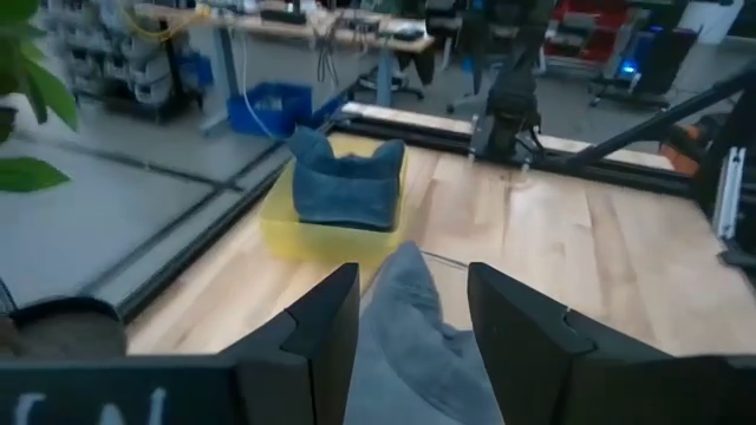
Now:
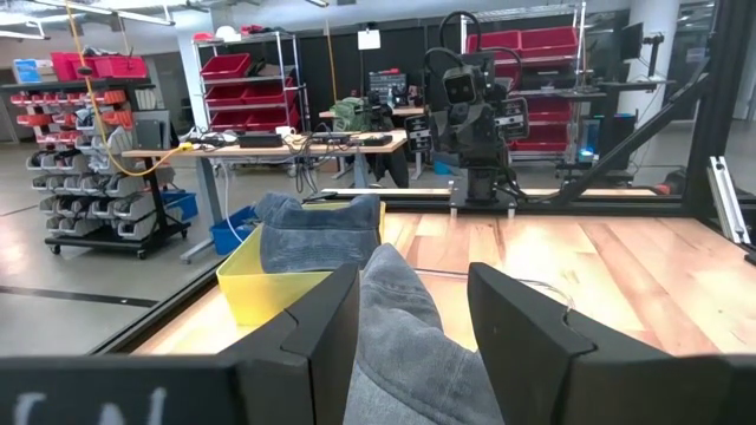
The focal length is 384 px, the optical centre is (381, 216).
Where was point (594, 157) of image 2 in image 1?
[635, 76]
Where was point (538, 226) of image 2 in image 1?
[547, 187]
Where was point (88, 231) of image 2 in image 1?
[104, 91]
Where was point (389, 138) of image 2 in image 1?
[420, 35]
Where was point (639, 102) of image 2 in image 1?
[708, 17]
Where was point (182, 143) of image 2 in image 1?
[199, 4]
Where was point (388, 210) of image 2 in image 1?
[409, 148]
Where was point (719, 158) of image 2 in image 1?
[740, 150]
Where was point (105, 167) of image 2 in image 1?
[118, 21]
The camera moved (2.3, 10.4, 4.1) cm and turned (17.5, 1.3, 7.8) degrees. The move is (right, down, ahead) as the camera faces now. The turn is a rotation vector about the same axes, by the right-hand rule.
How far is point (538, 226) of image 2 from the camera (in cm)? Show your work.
Match in image 1: (547, 187)
Lens distortion: small
Corrected for the turn = (547, 187) rotated by (-17.5, -1.3, -7.8) degrees = (542, 283)
Shift in y = 283 - 226 = 57 px
Pixels from centre = 283 - 216 = 67 px
Depth = (focal length * move down - pixels from centre * move ahead) / shift = (384 * 10.4 - 67 * 4.1) / 57 = (3993.6 - 274.7) / 57 = 3718.9 / 57 = 65.2 cm
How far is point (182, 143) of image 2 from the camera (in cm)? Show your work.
Match in image 1: (199, 4)
Lens distortion: small
Corrected for the turn = (199, 4) rotated by (-17.5, -1.3, -7.8) degrees = (190, 161)
Shift in y = 161 - 143 = 18 px
Pixels from centre = 161 - 216 = -55 px
Depth = (focal length * move down - pixels from centre * move ahead) / shift = (384 * 10.4 - (-55) * 4.1) / 18 = (3993.6 - (-225.5)) / 18 = 4219.1 / 18 = 234.4 cm
